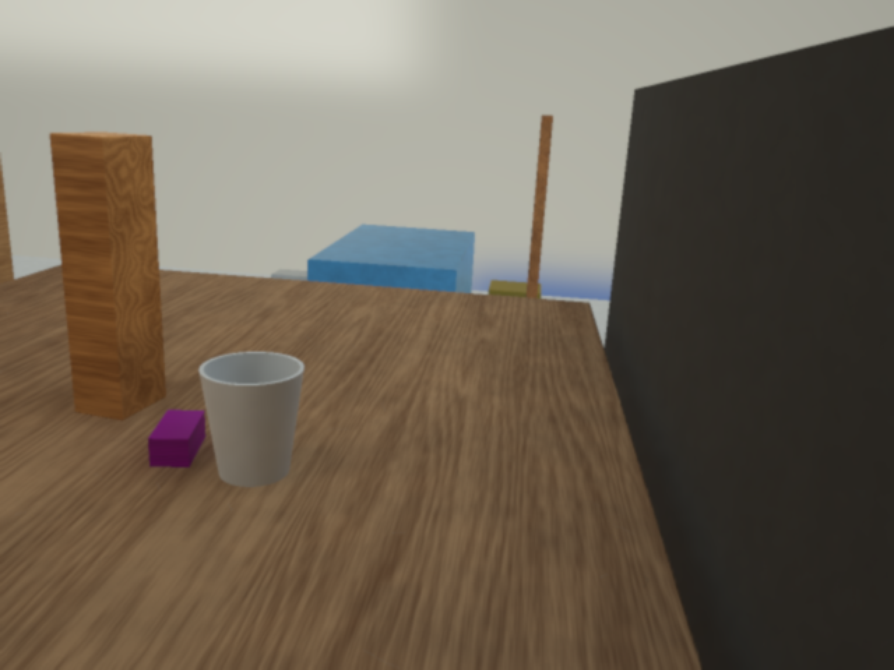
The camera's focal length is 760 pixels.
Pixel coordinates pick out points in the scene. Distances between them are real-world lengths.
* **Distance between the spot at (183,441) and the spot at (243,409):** 8.1 centimeters
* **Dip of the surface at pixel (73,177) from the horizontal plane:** 90 degrees
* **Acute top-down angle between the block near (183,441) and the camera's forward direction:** 6 degrees
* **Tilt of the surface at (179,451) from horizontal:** 90 degrees
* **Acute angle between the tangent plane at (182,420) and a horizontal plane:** 0 degrees
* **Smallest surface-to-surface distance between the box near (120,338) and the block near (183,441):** 5.7 centimeters
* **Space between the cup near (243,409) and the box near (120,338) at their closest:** 12.2 centimeters
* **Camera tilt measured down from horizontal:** 16 degrees
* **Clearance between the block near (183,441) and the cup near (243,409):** 2.1 centimeters
